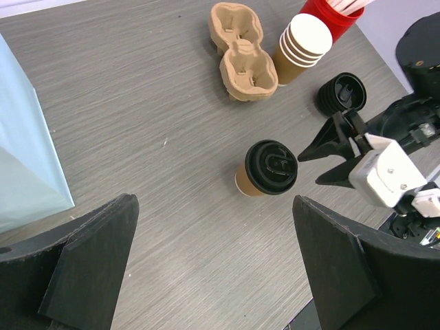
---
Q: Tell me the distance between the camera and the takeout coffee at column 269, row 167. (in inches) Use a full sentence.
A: Judging by eye, the takeout coffee at column 269, row 167 is 16.1 inches from the camera.
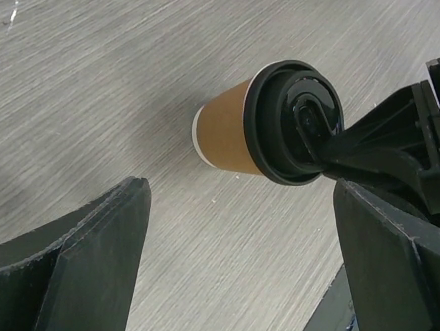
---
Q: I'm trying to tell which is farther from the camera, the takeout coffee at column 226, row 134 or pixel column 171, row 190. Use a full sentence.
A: Of the takeout coffee at column 226, row 134 and pixel column 171, row 190, the camera is farther from pixel column 171, row 190.
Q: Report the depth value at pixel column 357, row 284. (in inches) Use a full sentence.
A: From the lens, pixel column 357, row 284 is about 4.7 inches away.
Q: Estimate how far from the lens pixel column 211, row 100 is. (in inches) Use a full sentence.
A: Looking through the camera, pixel column 211, row 100 is about 13.8 inches away.
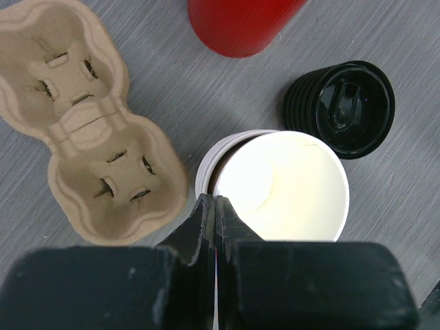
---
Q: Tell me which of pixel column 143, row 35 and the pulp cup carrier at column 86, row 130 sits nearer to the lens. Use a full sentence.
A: Comparing pixel column 143, row 35 and the pulp cup carrier at column 86, row 130, the smaller distance from the camera belongs to the pulp cup carrier at column 86, row 130.
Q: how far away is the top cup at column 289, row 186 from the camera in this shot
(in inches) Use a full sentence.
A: The distance from the camera to the top cup at column 289, row 186 is 8.0 inches.
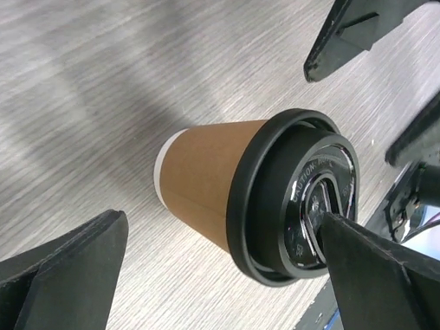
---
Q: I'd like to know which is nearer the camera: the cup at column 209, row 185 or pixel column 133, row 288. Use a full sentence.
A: Looking at the cup at column 209, row 185 and pixel column 133, row 288, what sits nearer the lens is the cup at column 209, row 185.
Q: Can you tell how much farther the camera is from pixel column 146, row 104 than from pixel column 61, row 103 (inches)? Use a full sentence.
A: From the viewpoint, pixel column 146, row 104 is farther than pixel column 61, row 103 by approximately 1.2 inches.
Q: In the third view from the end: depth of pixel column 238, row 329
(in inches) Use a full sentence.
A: From where the picture was taken, pixel column 238, row 329 is about 14.1 inches away.
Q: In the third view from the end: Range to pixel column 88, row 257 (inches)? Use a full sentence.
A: Relative to the camera, pixel column 88, row 257 sits at a depth of 3.8 inches.
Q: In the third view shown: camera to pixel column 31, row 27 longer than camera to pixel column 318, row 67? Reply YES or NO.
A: NO
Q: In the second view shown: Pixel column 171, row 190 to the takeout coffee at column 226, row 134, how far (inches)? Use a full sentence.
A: The distance of pixel column 171, row 190 from the takeout coffee at column 226, row 134 is about 2.9 inches.
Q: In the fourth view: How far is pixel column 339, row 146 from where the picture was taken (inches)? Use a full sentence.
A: The image puts pixel column 339, row 146 at a depth of 6.2 inches.
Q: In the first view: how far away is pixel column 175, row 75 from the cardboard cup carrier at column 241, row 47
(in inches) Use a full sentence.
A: The segment joining the cardboard cup carrier at column 241, row 47 and pixel column 175, row 75 has a length of 5.5 inches.
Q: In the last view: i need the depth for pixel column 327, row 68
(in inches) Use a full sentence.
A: Pixel column 327, row 68 has a depth from the camera of 7.0 inches.
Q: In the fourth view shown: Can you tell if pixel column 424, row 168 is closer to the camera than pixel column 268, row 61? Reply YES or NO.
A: NO
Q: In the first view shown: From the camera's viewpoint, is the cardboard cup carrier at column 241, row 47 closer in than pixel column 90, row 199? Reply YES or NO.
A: NO
